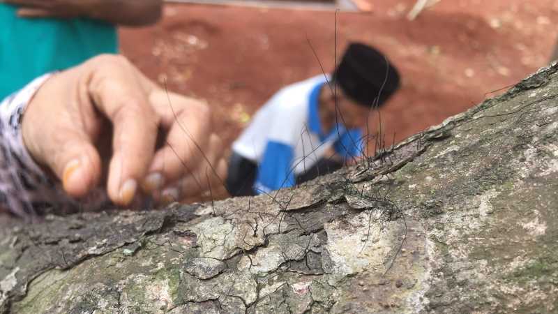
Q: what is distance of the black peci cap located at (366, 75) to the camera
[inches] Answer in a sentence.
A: The camera sees the black peci cap located at (366, 75) at a depth of 67.0 in.
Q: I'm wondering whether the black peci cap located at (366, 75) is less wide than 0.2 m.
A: Yes
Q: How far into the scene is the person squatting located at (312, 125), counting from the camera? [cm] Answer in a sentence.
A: From where the picture was taken, the person squatting located at (312, 125) is about 202.0 cm away.
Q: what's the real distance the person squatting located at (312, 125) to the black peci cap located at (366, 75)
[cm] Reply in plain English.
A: Straight-line distance, the person squatting located at (312, 125) to the black peci cap located at (366, 75): 37.5 cm.
